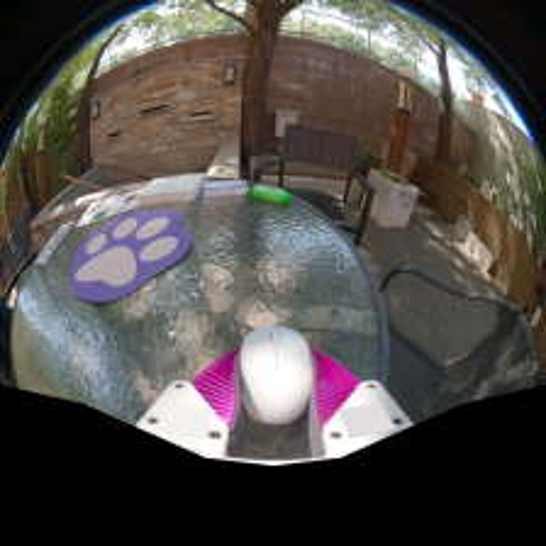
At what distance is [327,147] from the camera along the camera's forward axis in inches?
45.74

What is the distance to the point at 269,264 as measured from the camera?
315 mm

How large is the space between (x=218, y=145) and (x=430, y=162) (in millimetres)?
3716

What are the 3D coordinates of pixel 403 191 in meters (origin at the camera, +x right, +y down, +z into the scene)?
(1.314, -0.817, 1.745)

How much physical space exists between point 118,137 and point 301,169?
2864 millimetres

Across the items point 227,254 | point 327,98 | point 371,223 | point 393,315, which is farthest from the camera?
point 327,98

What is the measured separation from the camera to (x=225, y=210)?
1.379ft

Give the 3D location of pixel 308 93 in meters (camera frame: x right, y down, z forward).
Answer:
(0.534, -2.714, 2.334)

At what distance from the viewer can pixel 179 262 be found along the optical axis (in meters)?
0.30

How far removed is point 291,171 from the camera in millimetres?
2168

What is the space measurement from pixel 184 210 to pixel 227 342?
0.32m

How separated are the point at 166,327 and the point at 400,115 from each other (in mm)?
2873

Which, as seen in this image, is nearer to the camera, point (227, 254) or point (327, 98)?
point (227, 254)

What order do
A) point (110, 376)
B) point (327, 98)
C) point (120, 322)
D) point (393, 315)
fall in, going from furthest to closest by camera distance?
point (327, 98)
point (393, 315)
point (120, 322)
point (110, 376)

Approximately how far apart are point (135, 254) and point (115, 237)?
3.86 inches

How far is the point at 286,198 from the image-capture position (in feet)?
1.51

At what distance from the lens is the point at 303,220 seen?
1.374 feet

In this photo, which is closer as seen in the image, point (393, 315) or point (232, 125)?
point (393, 315)

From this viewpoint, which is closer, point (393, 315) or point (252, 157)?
point (393, 315)

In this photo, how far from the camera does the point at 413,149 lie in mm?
3040

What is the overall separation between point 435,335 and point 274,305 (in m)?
1.41

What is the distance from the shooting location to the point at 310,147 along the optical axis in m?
1.18

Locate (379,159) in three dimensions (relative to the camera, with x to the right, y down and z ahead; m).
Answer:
(1.802, -1.918, 2.932)
